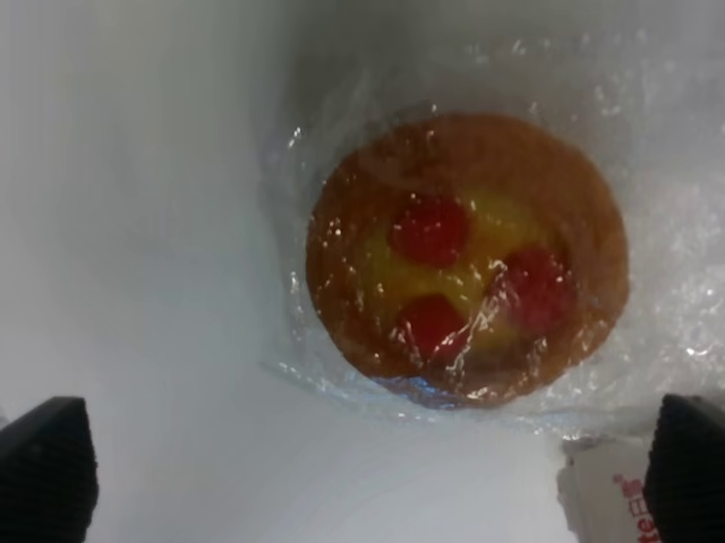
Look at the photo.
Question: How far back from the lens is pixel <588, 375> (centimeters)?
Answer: 18.6 centimeters

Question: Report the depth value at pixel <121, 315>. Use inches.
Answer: 8.0 inches

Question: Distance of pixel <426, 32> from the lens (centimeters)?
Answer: 15.5 centimeters

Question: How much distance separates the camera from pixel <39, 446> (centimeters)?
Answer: 9.8 centimeters

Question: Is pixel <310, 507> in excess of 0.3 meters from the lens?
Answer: no

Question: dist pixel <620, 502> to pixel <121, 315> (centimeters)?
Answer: 15.1 centimeters

